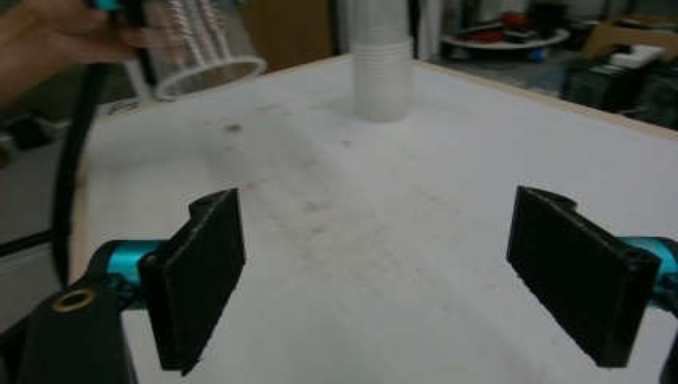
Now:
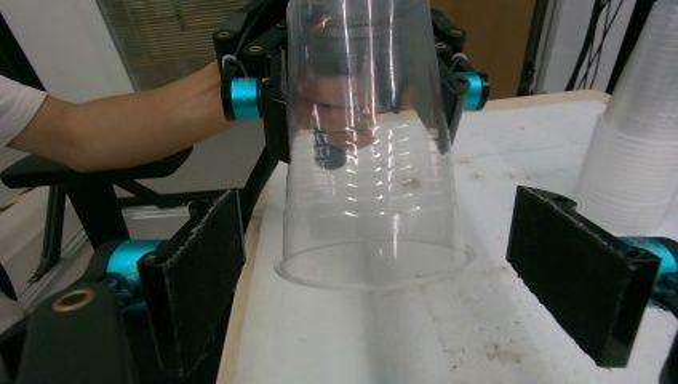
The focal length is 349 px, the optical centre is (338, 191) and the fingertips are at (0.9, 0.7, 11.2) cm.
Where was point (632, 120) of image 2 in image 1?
[368, 36]
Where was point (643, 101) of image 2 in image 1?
[371, 21]
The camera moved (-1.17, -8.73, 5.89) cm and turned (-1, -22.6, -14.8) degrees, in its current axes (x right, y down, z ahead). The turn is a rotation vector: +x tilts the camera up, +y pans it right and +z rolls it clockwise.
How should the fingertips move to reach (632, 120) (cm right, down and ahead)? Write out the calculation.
Match in image 1: (368, 36)
Lens distortion: small
Without the rotation = (368, 36) rotated by (1, 22.6, 14.8) degrees = (568, 39)
Disparity in y = 39 − 120 = -81 px
Pixels from centre = 39 − 191 = -152 px
Depth = (focal length × move down − pixels from centre × move ahead) / disparity = (349 × (-8.73) − (-152) × 5.89) / (-81) = (-3046.77 − (-895.28)) / (-81) = -2151.49 / (-81) = 26.6 cm
Right of the camera ≈ 22.7 cm
Down from the camera ≈ -5.5 cm
From the fingertips = (right, down, depth) − fingertips = (22.7, -5.5, 26.6) − (0.9, 0.7, 11.2) = (21.8, -6.2, 15.4) cm
Between the fingers? no
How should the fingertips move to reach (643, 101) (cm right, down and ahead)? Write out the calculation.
Match in image 1: (371, 21)
Lens distortion: small
Without the rotation = (371, 21) rotated by (1, 22.6, 14.8) degrees = (577, 22)
Disparity in y = 22 − 101 = -79 px
Pixels from centre = 22 − 191 = -169 px
Depth = (focal length × move down − pixels from centre × move ahead) / disparity = (349 × (-8.73) − (-169) × 5.89) / (-79) = (-3046.77 − (-995.41)) / (-79) = -2051.36 / (-79) = 26.0 cm
Right of the camera ≈ 23.0 cm
Down from the camera ≈ -6.8 cm
From the fingertips = (right, down, depth) − fingertips = (23.0, -6.8, 26.0) − (0.9, 0.7, 11.2) = (22.1, -7.5, 14.8) cm
Between the fingers? no
